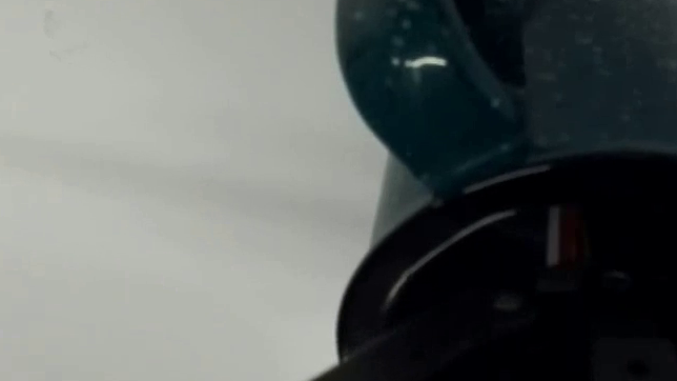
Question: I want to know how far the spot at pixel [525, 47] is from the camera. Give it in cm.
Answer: 15 cm

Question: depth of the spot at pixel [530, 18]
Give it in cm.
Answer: 16 cm

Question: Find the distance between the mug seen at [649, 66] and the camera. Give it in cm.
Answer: 14 cm

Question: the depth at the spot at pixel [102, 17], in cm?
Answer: 22 cm

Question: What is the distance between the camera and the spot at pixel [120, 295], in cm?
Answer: 30 cm

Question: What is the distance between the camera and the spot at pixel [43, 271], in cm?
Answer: 30 cm

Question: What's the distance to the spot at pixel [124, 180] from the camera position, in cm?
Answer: 26 cm

